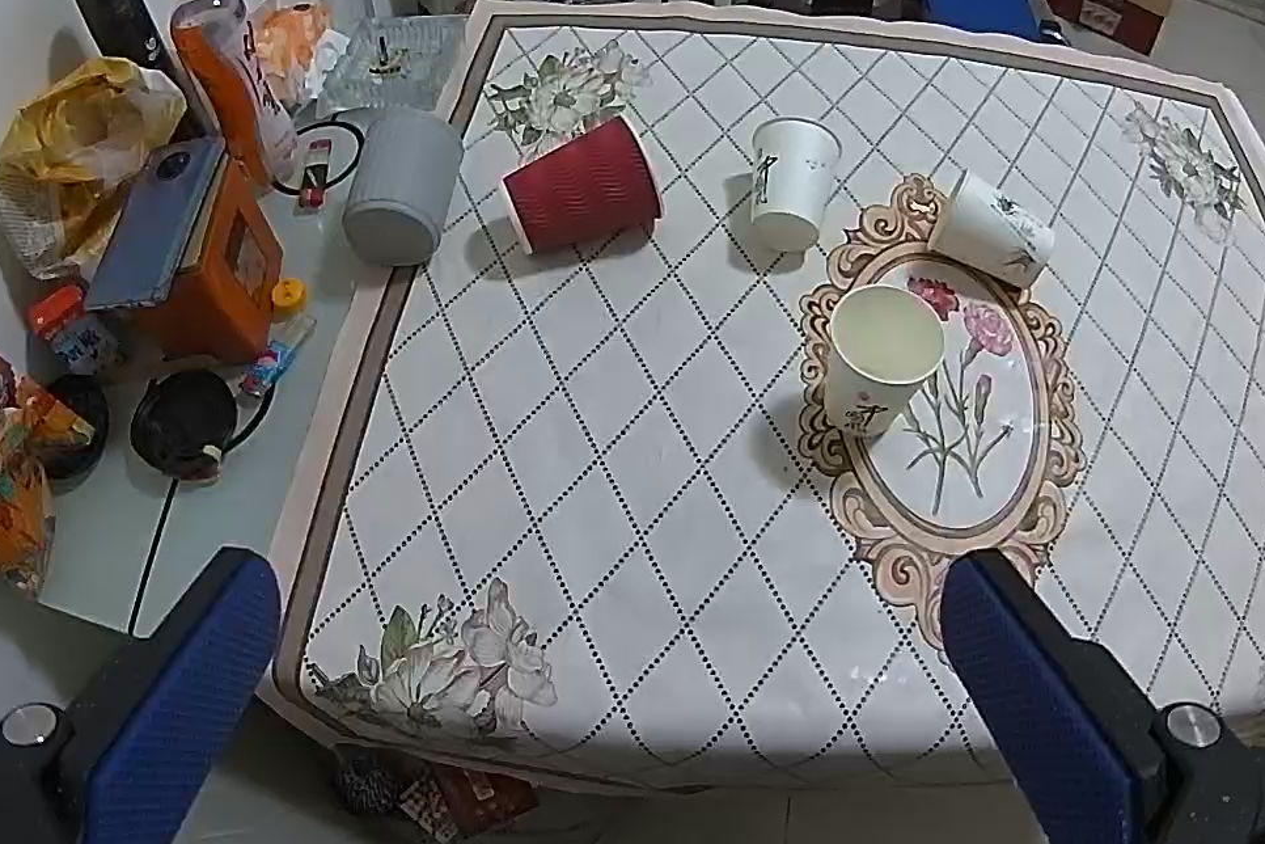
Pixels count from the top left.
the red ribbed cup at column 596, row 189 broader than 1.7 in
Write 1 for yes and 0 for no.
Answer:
1
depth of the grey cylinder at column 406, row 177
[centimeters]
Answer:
Around 59.8 cm.
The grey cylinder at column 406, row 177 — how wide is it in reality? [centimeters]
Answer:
Around 7.7 cm.
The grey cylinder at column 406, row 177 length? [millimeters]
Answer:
Around 129 mm.
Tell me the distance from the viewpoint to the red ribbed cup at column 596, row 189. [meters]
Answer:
Around 0.591 m.
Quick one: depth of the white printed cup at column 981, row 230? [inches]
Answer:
Around 22.2 in.
